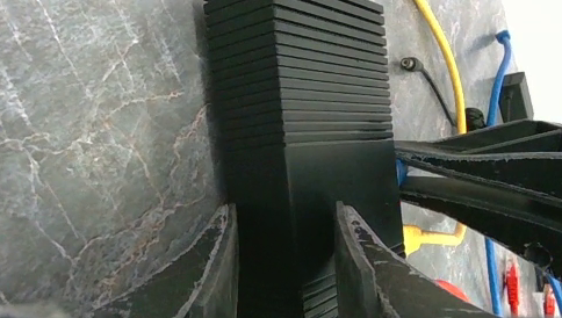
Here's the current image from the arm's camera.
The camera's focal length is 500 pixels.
* **far object pixel 260,210 vs pixel 442,125:** Pixel 442,125.
* **pixel 312,93 z-depth:** 15.8 cm.
* **estimated 3D distance, pixel 301,59 to pixel 426,102:** 19.3 cm.
* **camera distance difference pixel 430,115 vs pixel 225,231:** 20.9 cm.
* **pixel 426,102 camera range:** 32.7 cm.
